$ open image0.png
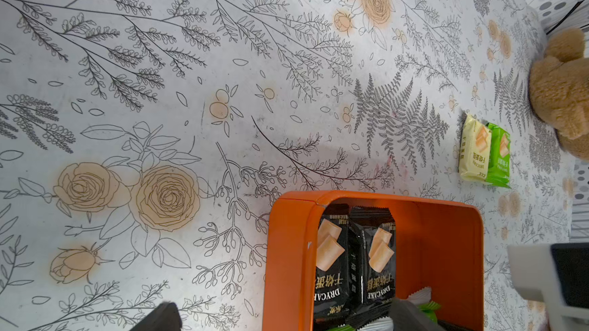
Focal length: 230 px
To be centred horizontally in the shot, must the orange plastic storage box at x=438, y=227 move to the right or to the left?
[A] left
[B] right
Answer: [A]
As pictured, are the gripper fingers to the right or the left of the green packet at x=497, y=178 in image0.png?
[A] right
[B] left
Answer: [B]
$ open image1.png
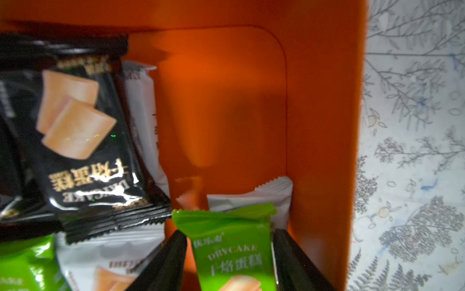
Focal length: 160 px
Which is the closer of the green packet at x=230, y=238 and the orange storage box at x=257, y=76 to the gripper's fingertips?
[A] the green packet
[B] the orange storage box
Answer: [A]
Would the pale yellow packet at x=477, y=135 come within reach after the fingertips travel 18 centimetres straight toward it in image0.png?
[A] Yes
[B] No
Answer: [B]
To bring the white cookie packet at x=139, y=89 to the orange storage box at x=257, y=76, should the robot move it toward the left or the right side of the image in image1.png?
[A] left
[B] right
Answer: [B]
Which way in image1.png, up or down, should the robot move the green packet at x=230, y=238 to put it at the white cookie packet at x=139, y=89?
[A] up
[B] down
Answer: [A]
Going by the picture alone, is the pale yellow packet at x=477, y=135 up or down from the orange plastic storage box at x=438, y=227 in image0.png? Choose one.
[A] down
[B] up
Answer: [B]
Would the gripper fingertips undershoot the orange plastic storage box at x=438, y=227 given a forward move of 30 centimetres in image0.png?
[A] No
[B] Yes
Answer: [A]
